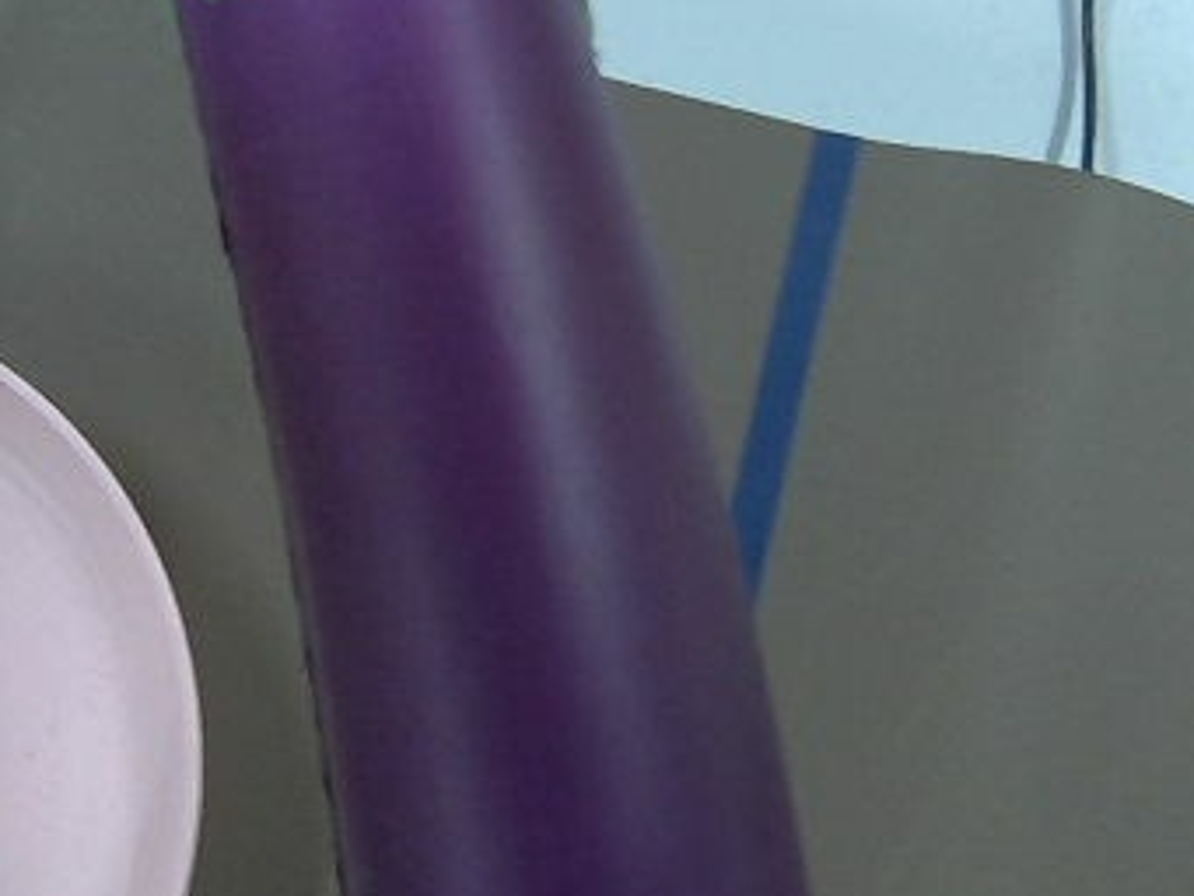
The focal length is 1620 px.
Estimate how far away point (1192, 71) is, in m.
0.453
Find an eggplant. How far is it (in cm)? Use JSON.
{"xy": [547, 729], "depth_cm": 10.0}
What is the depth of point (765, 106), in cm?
46.3
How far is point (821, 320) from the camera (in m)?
0.358
